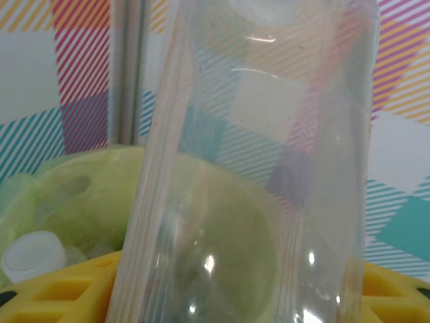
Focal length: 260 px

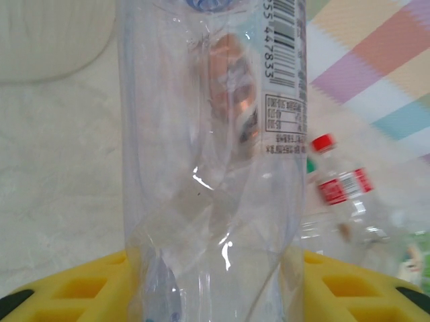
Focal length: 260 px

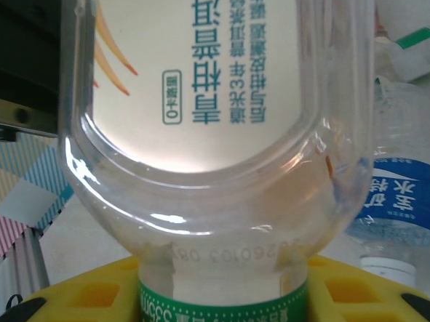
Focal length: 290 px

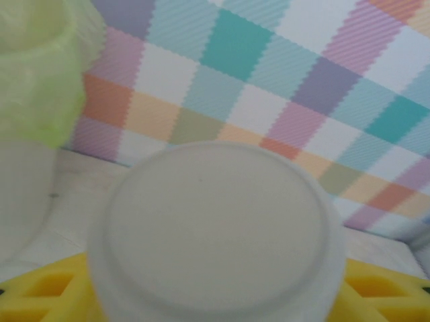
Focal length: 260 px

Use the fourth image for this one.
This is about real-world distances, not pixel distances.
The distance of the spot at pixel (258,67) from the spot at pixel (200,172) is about 40 cm.
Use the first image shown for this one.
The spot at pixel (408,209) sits 35 cm from the camera.
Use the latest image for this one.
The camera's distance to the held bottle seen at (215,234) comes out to 6 cm.
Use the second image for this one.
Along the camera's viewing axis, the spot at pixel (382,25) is 39 cm out.
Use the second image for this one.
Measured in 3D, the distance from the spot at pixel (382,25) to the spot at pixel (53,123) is 47 cm.
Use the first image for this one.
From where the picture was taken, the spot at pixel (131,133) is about 45 cm away.
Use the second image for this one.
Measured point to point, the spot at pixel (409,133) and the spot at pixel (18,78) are 68 cm apart.
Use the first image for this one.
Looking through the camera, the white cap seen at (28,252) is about 17 cm away.
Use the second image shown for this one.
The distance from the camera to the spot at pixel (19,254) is 20 cm.
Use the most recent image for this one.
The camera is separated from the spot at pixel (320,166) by 58 cm.
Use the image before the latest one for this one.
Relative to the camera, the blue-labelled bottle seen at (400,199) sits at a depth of 18 cm.
